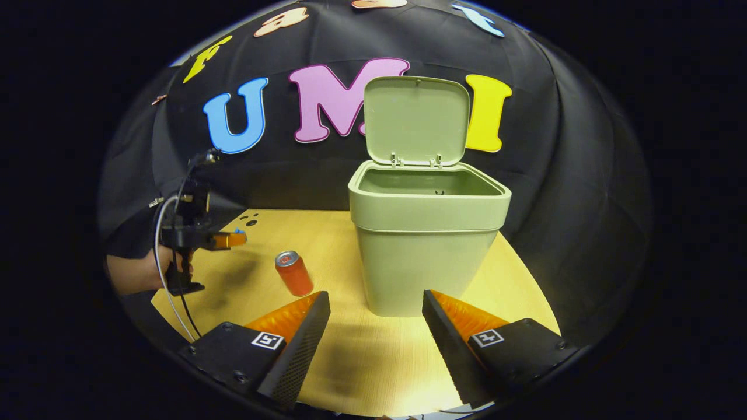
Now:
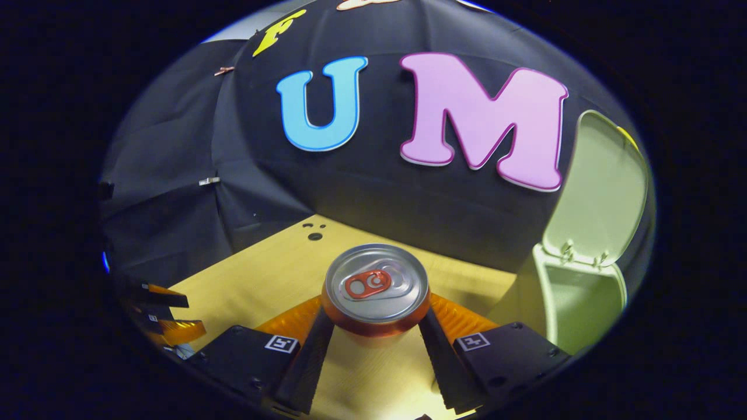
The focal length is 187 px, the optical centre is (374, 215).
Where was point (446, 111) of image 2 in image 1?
[319, 104]
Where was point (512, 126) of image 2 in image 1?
[362, 102]
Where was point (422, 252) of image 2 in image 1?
[333, 212]
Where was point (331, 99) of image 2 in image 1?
[244, 112]
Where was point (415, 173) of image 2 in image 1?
[308, 150]
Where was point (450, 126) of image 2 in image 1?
[323, 113]
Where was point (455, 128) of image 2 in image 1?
[326, 114]
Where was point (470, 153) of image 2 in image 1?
[339, 127]
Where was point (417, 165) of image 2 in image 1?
[308, 144]
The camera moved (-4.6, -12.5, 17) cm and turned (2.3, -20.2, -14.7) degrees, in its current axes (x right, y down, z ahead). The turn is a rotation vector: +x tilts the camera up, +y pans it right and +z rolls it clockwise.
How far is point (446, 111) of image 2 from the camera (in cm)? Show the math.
Match in image 1: (319, 104)
Lens distortion: too large to triangulate
Estimated depth ≈ 29.2 cm
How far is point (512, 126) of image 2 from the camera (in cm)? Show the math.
Match in image 1: (362, 102)
Lens distortion: too large to triangulate
Estimated depth ≈ 23.8 cm
